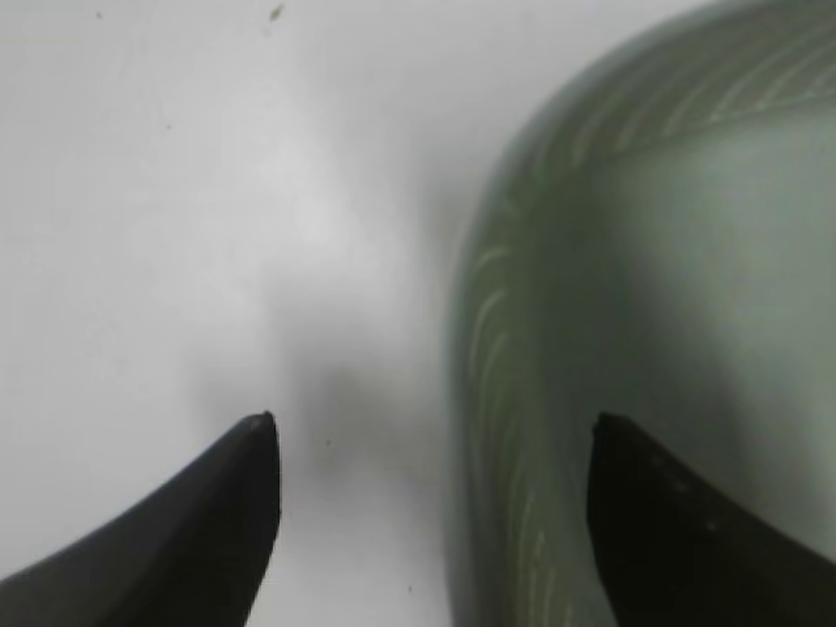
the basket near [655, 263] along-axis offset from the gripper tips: 6cm
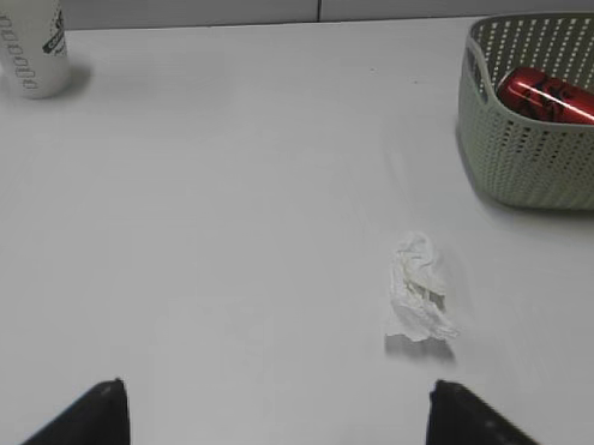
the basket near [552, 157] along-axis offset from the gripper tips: 35cm
